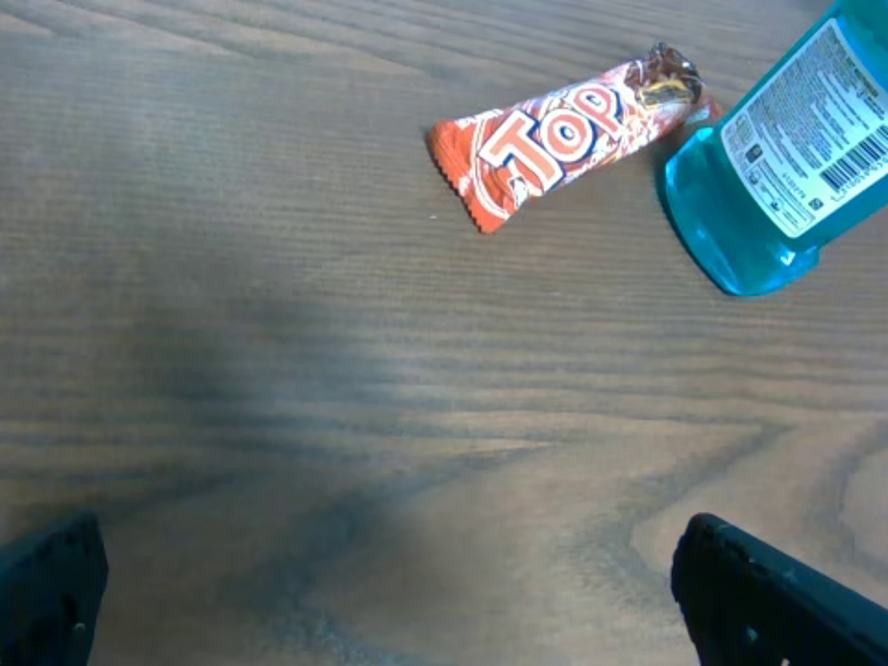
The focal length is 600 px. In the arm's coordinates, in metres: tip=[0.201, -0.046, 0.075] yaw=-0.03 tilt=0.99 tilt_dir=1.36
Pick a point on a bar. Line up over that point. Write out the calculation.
Bar: pixel (567, 145)
Spot straight below the gripper: (299, 599)
Gap right in the image ≈ 0.100 m
Gap up in the image ≈ 0.182 m
Image right, in the arm's axes = (cos(yaw), sin(yaw)) = (cos(-0.03), sin(-0.03)) = (1.000, -0.030)
Image up, in the arm's axes = (-sin(yaw), cos(yaw)) = (0.030, 1.000)
Move = gap right × image right + gap up × image up = 0.100 × (1.000, -0.030) + 0.182 × (0.030, 1.000) = (0.105, 0.179) m
New position = tip + move = (0.201, -0.046) + (0.105, 0.179) = (0.306, 0.133) m
Length of the move = √(0.105² + 0.179²) = 0.208 m
Lined up already (within 0.02 m)? 0.208 ≥ 0.02, so no
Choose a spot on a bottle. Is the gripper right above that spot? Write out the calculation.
Bottle: pixel (807, 148)
Spot straight below the gripper: (299, 599)
Gap right in the image ≈ 0.168 m
Gap up in the image ≈ 0.152 m
Image right, in the arm's axes = (cos(yaw), sin(yaw)) = (cos(-0.03), sin(-0.03)) = (1.000, -0.030)
Image up, in the arm's axes = (-sin(yaw), cos(yaw)) = (0.030, 1.000)
Move = gap right × image right + gap up × image up = 0.168 × (1.000, -0.030) + 0.152 × (0.030, 1.000) = (0.173, 0.147) m
New position = tip + move = (0.201, -0.046) + (0.173, 0.147) = (0.374, 0.101) m
Length of the move = √(0.173² + 0.147²) = 0.227 m
Lined up (within 0.02 m)? 0.227 ≥ 0.02, so no
